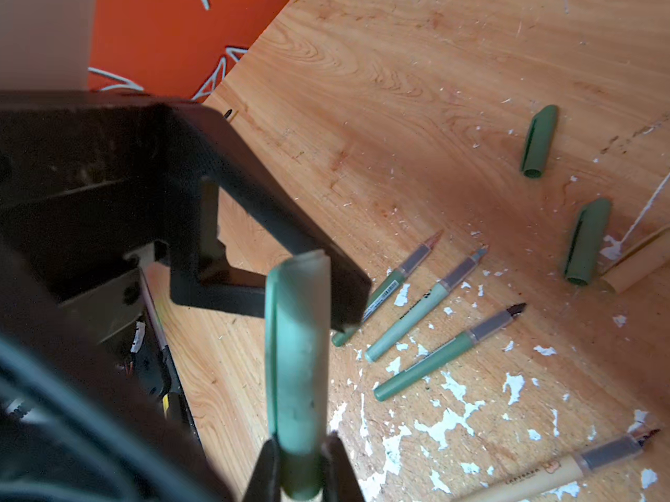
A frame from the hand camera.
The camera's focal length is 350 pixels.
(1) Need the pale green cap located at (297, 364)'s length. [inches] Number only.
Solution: 2.2
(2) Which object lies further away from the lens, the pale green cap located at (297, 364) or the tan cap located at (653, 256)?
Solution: tan cap
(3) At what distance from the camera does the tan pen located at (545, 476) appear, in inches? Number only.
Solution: 8.2
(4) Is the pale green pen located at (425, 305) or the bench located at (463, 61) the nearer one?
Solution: pale green pen
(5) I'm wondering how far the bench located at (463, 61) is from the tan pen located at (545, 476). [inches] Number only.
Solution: 13.4
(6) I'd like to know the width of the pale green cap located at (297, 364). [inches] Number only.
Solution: 0.6
